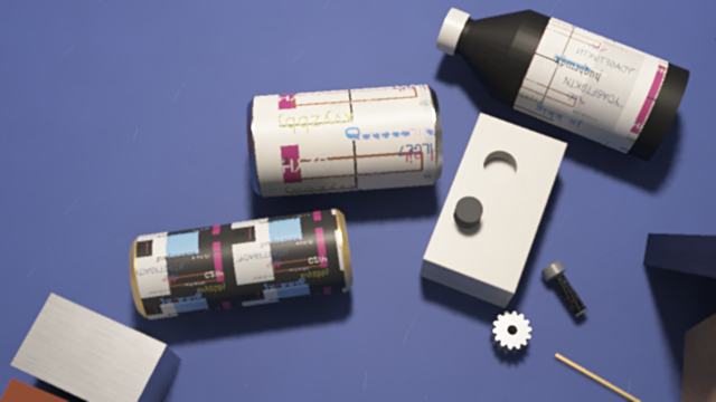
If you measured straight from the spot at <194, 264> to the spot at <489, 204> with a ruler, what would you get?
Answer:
Roughly 18.8 cm
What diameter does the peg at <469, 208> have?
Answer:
Roughly 1.7 cm
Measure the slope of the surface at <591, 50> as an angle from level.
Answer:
Roughly 10 degrees
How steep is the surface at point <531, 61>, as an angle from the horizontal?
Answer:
Roughly 30 degrees
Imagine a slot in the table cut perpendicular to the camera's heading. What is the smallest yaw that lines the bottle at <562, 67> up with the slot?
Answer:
Roughly 25 degrees
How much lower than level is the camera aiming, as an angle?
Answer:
Roughly 70 degrees
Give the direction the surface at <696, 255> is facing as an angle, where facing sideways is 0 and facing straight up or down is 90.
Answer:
Roughly 0 degrees
